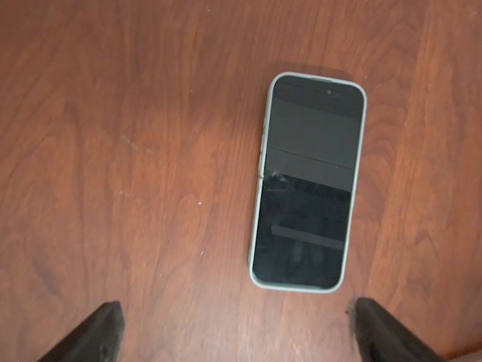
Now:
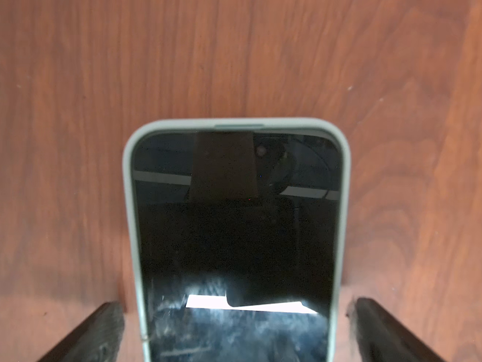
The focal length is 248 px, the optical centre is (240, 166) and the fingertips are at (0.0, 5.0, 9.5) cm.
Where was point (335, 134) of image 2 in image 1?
[360, 90]
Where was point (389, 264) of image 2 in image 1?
[381, 170]
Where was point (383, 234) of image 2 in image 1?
[379, 152]
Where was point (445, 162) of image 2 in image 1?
[409, 120]
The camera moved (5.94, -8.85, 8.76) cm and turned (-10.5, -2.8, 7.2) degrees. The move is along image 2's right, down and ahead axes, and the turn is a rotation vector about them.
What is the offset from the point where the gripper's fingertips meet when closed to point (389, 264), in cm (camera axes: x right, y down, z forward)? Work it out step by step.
Same point in image 1: (381, 170)
Lens distortion: small
Corrected for the turn = (381, 170) rotated by (10.5, 2.8, -7.2) degrees = (397, 104)
Shift in y = 104 - 264 = -160 px
Pixels from centre = 104 - 166 = -62 px
Depth = (focal length * move down - pixels from centre * move ahead) / shift = (248 * (-8.85) - (-62) * 8.76) / (-160) = (-2194.8 - (-543.12)) / (-160) = -1651.68 / (-160) = 10.3 cm
Right of the camera ≈ 6.2 cm
Down from the camera ≈ 3.8 cm
From the fingertips = (right, down, depth) - fingertips = (6.2, 3.8, 10.3) - (0.0, 5.0, 9.5) = (6.2, -1.2, 0.8) cm
Between the fingers? no
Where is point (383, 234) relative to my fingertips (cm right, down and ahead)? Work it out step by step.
Same point in image 1: (379, 152)
Lens distortion: small
Corrected for the turn = (379, 152) rotated by (10.5, 2.8, -7.2) degrees = (395, 85)
Shift in y = 85 - 234 = -149 px
Pixels from centre = 85 - 166 = -81 px
Depth = (focal length * move down - pixels from centre * move ahead) / shift = (248 * (-8.85) - (-81) * 8.76) / (-149) = (-2194.8 - (-709.56)) / (-149) = -1485.24 / (-149) = 10.0 cm
Right of the camera ≈ 5.7 cm
Down from the camera ≈ 2.5 cm
From the fingertips = (right, down, depth) - fingertips = (5.7, 2.5, 10.0) - (0.0, 5.0, 9.5) = (5.7, -2.5, 0.5) cm
Between the fingers? no
